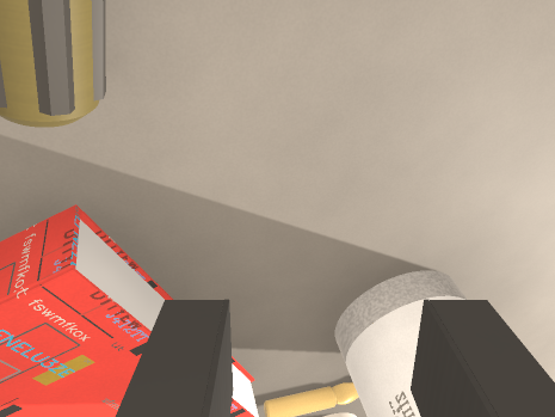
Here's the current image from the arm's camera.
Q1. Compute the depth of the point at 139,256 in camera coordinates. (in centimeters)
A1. approximately 15.2 cm

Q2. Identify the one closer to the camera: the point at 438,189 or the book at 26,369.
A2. the book at 26,369

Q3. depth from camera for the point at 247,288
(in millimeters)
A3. approximately 177 mm

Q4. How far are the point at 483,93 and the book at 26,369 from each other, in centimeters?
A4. approximately 16.6 cm

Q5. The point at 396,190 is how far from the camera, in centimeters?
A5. approximately 16.3 cm

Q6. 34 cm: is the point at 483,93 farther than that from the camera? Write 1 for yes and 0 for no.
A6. 0

